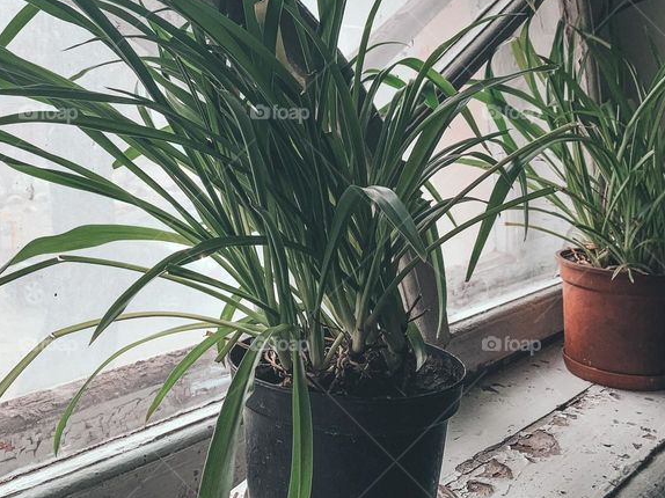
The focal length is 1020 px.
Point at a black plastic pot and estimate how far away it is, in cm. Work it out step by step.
Position in the image: (351, 463)
Endpoints: (247, 473), (441, 454)
Apparent span = √((441 - 247)² + (473 - 454)²) = 195 px
Actual span ≈ 12.3 cm
Depth = focal length · actual span / apparent span = 1020 · 12.3 / 195 = 64.3 cm
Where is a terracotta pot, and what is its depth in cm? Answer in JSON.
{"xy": [623, 324], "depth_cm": 108.6}
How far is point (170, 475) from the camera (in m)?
0.80
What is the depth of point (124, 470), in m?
0.77
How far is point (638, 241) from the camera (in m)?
1.08
